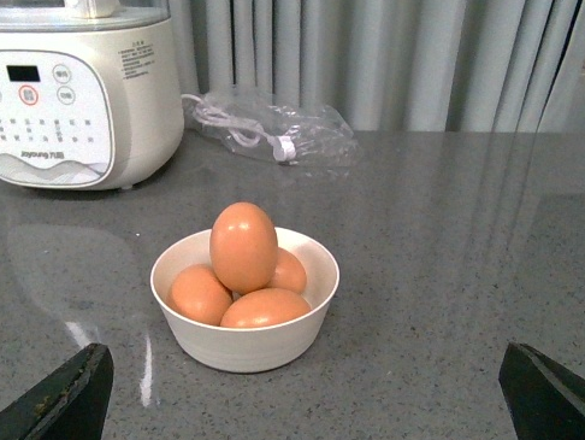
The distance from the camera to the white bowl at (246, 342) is 25.8 centimeters.
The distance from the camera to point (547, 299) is 36.1 centimeters.
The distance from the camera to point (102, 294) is 34.9 centimeters.
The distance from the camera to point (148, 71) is 47.1 centimeters.
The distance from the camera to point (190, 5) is 66.2 centimeters.
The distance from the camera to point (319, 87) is 70.6 centimeters.
